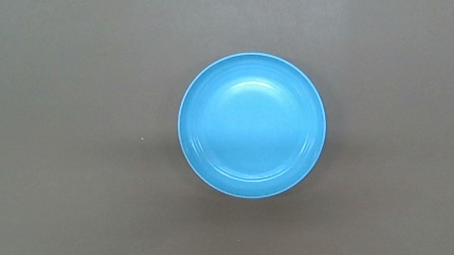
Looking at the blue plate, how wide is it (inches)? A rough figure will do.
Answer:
8 inches.
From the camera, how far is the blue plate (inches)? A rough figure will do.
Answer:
21 inches.
